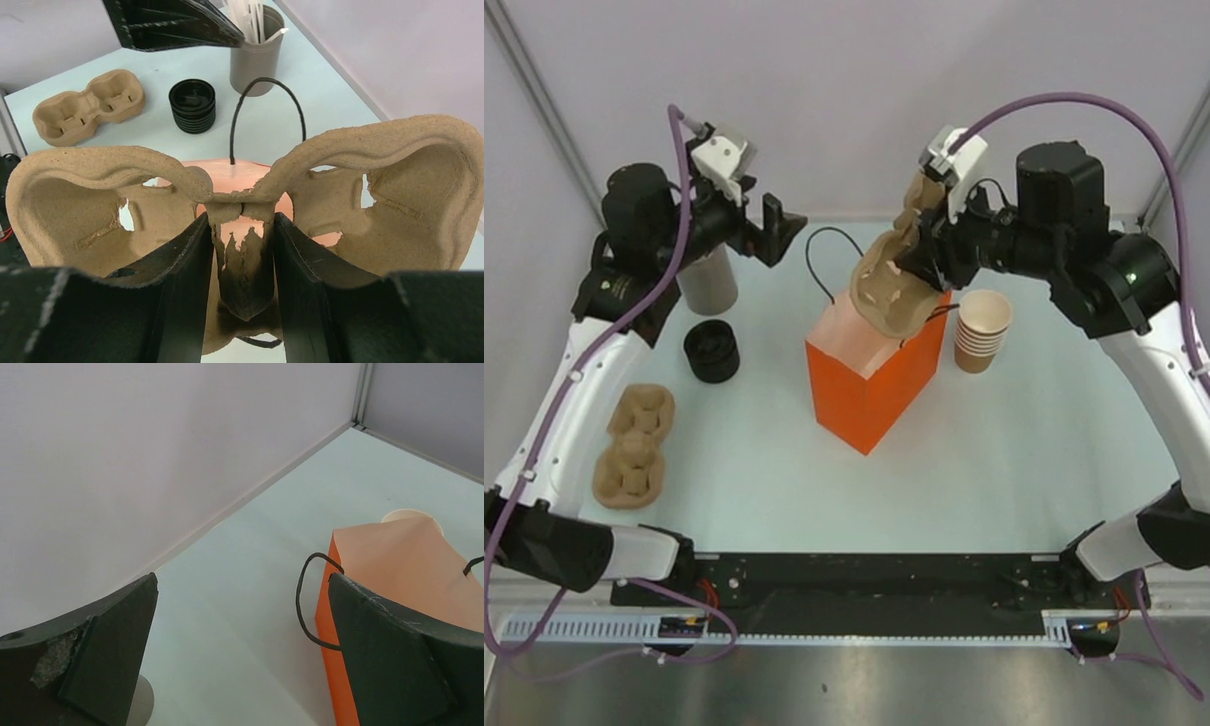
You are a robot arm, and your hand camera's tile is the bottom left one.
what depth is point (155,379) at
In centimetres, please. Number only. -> 44
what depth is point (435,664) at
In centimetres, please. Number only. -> 7
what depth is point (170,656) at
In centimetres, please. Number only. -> 54
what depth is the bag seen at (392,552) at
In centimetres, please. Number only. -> 32
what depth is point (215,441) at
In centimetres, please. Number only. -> 59
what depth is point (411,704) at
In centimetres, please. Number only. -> 8
